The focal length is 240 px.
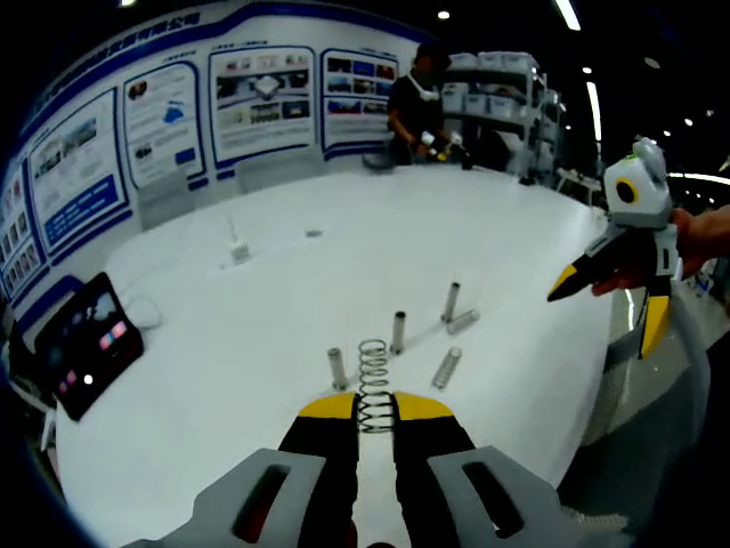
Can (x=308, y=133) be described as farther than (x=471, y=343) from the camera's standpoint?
Yes

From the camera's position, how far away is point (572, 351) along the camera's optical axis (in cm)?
24.6

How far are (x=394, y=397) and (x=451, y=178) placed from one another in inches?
46.59

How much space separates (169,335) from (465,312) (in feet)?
1.47

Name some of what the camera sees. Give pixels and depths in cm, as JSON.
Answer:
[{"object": "pins", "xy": [398, 331], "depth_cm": 24.8}]

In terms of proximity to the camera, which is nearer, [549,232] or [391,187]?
[549,232]

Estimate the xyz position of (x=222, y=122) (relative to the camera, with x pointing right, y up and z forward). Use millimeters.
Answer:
(-1161, 1247, 1366)

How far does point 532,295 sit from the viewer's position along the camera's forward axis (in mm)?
350

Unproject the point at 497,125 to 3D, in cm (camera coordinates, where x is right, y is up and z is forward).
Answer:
(143.4, 171.9, 201.1)

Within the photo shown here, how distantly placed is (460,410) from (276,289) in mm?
310

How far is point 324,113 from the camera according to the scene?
1.85 meters

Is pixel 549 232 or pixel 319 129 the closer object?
pixel 549 232

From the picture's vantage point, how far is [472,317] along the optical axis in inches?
12.01

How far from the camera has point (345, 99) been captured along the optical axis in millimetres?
1869

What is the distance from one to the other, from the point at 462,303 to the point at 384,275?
5.19 inches

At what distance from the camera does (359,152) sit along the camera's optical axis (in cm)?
230.8

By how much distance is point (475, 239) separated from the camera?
20.24 inches

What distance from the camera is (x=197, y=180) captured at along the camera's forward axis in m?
1.49
